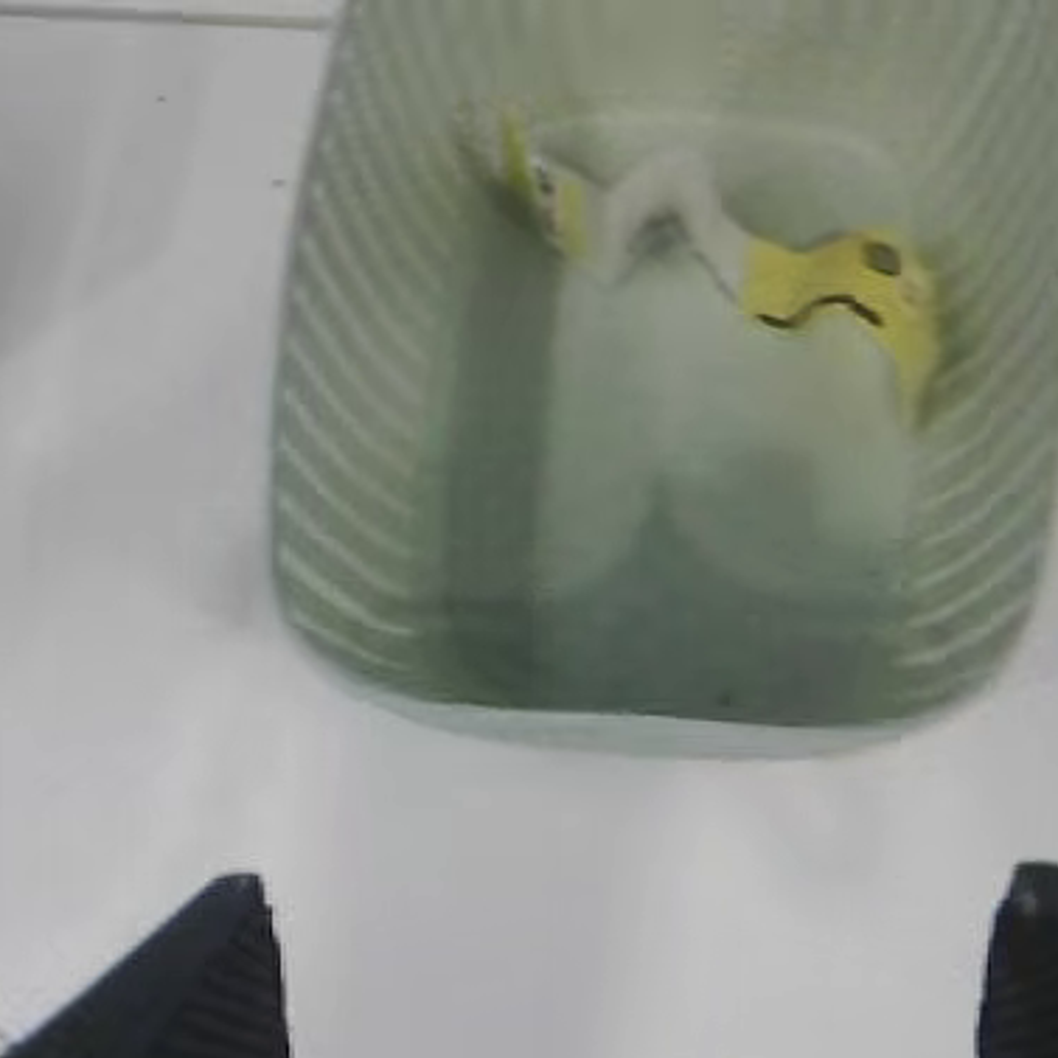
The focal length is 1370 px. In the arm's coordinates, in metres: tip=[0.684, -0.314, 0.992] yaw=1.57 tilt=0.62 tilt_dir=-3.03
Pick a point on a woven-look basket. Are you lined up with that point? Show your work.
Woven-look basket: at (627, 517)
Spot straight below the gripper: (680, 892)
Gap right in the image ≈ -0.012 m
Gap up in the image ≈ 0.094 m
Image right, in the arm's axes = (cos(yaw), sin(yaw)) = (cos(1.57), sin(1.57)) = (0.001, 1.000)
Image up, in the arm's axes = (-sin(yaw), cos(yaw)) = (-1.000, 0.001)
Move = gap right · image right + gap up · image up = -0.012 · (0.001, 1.000) + 0.094 · (-1.000, 0.001) = (-0.094, -0.012) m
Goal = tip + move = (0.684, -0.314) + (-0.094, -0.012) = (0.590, -0.326) m
Length of the move = √((-0.094)² + (-0.012)²) = 0.095 m
Lined up (within 0.02 m)? 0.095 ≥ 0.02, so no
